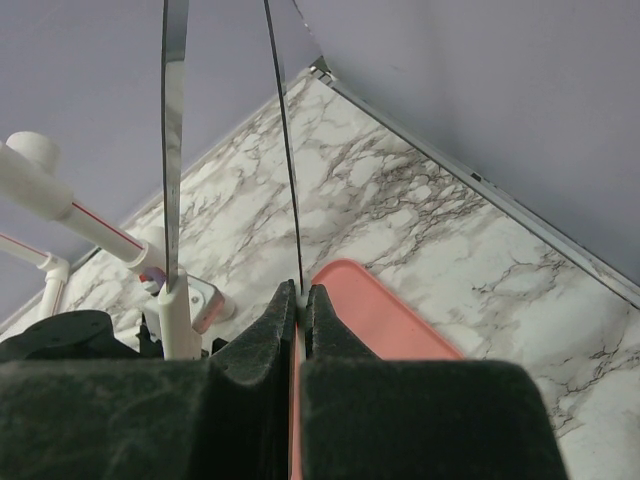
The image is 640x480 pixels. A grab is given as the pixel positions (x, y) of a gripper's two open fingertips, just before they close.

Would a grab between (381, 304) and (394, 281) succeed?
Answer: Yes

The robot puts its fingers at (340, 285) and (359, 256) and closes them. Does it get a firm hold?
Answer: No

